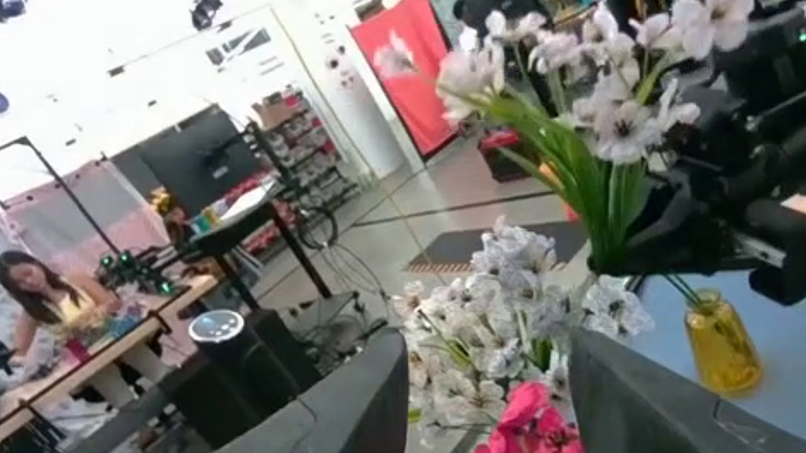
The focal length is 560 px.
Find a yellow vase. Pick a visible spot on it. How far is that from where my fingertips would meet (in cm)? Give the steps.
Where the fingertips would meet: pixel (492, 352), depth ≈ 11.0 cm
Yellow vase: pixel (717, 340), depth ≈ 59.0 cm
Ahead = object depth - fingertip depth = 59.0 - 11.0 = 48.0 cm
Right of the fingertips ≈ 28.6 cm
Down from the fingertips ≈ 7.2 cm
Straight-line distance = √(ahead² + right² + down²) = √(48.0² + 28.6² + 7.2²) = 56.3 cm
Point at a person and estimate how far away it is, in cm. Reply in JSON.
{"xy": [42, 292], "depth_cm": 260.0}
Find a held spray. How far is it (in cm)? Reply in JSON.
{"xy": [607, 60], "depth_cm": 31.3}
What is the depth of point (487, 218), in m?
3.987
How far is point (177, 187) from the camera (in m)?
2.906
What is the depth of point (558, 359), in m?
0.357
